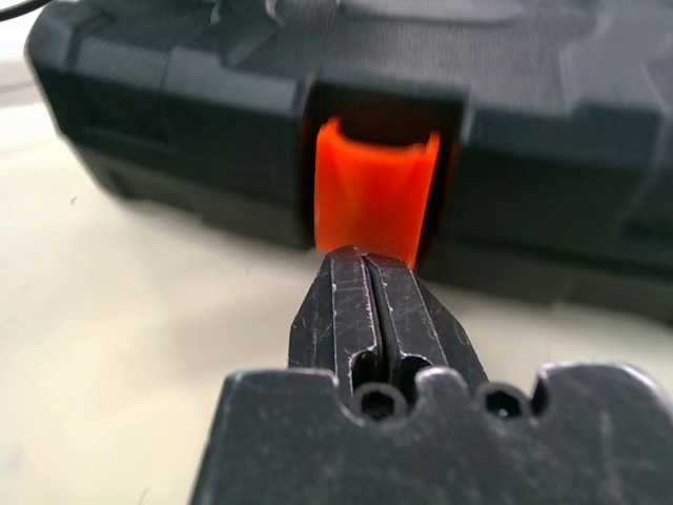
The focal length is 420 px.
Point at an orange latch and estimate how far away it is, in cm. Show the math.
Position in the image: (372, 188)
Endpoints: (315, 183), (427, 200)
Span in pixels = √((427 - 315)² + (200 - 183)²) = 113 px
Physical span ≈ 2.6 cm
Depth = focal length × physical span / span in pixels = 420 × 2.6 / 113 = 9.7 cm
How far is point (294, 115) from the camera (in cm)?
9.1
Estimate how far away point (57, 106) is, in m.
0.120
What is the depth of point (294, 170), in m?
0.100
